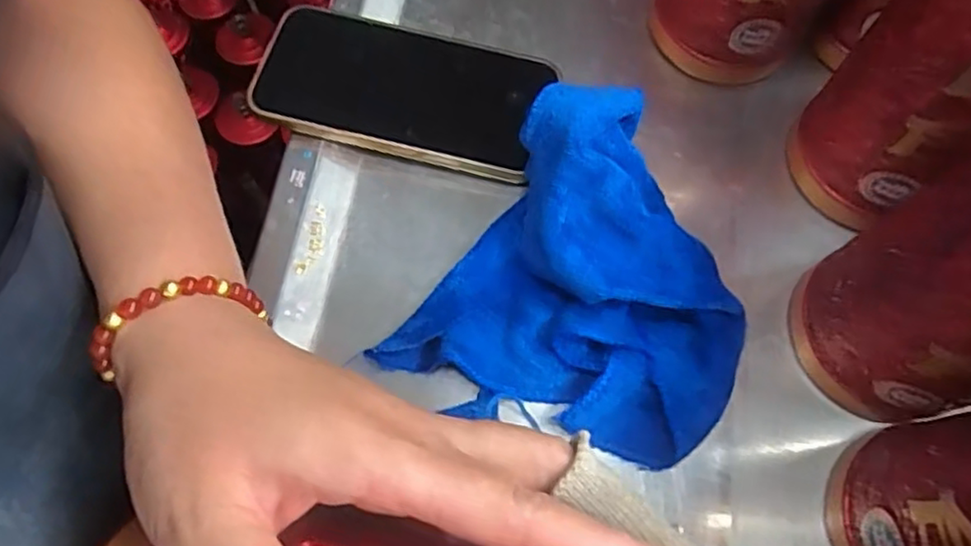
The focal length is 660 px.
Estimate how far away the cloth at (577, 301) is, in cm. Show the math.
Edge pixels: (637, 124), (443, 413)
Actual size ≈ 15.4 cm
Apparent size = sqrt((637 - 443)^2 + (413 - 124)^2) = 348 px
Distance from the camera = focal length * actual size / apparent size = 660 * 15.4 / 348 = 29.2 cm
